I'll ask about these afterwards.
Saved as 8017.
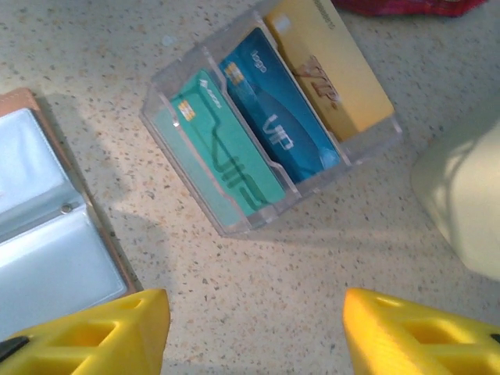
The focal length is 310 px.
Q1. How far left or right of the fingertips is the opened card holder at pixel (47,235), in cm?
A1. 13.1 cm to the left

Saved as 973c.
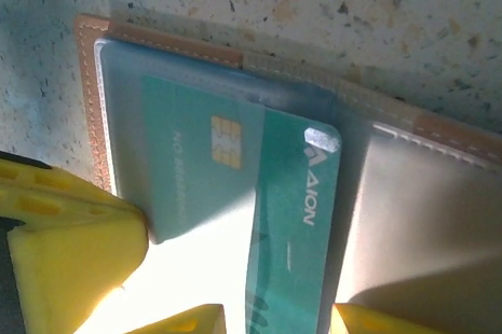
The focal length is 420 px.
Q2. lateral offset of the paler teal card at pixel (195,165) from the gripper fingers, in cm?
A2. 2.0 cm to the left

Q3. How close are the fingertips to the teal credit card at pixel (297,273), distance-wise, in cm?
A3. approximately 1.2 cm

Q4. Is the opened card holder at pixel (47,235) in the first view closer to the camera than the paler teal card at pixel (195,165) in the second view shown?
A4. no

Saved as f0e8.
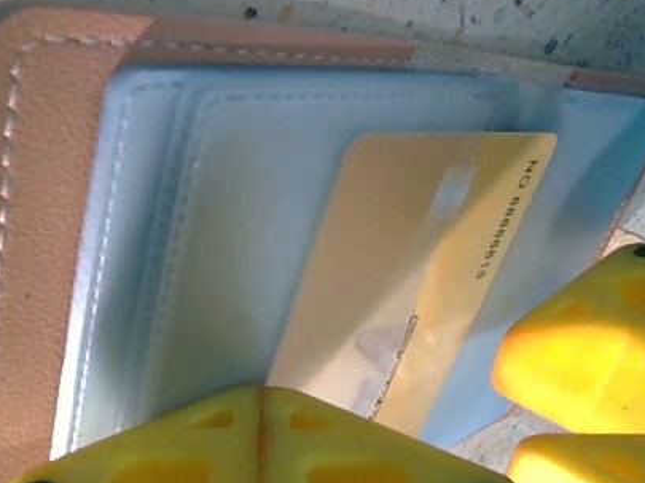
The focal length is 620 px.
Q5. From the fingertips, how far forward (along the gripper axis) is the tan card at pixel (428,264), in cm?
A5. approximately 2.6 cm

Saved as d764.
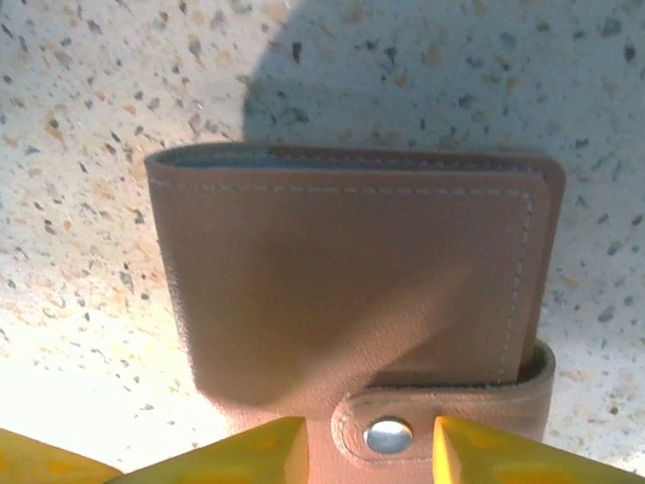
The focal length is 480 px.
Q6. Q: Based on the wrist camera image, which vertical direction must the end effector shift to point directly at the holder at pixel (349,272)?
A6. up

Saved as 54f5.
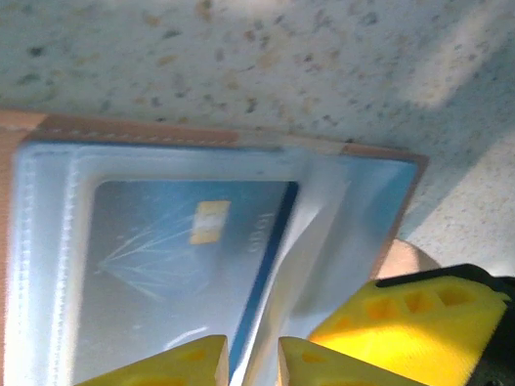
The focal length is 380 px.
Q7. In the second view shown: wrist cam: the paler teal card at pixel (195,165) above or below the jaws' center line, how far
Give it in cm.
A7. 2.8 cm up

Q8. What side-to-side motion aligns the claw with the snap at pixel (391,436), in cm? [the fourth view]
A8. 0.4 cm to the right

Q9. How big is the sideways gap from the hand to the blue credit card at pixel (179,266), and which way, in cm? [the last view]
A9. 1.9 cm to the left

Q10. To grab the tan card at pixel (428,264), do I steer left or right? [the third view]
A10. right

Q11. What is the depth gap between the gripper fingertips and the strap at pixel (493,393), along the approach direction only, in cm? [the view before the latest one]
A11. approximately 0.6 cm

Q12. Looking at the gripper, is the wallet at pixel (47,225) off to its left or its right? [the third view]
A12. left

